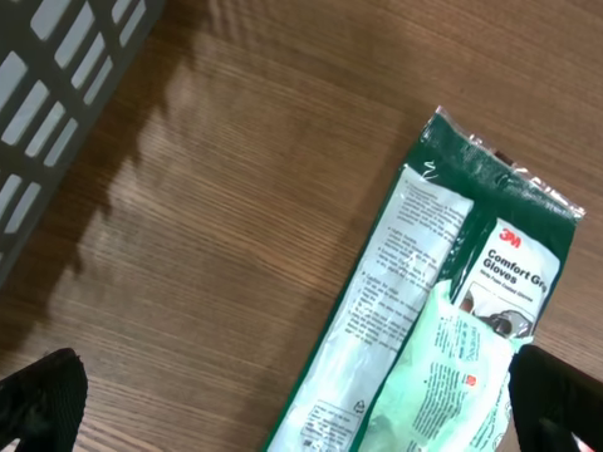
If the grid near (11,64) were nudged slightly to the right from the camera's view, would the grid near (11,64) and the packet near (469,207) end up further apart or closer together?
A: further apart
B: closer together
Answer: B
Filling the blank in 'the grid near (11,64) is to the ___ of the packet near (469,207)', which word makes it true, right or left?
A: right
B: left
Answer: B
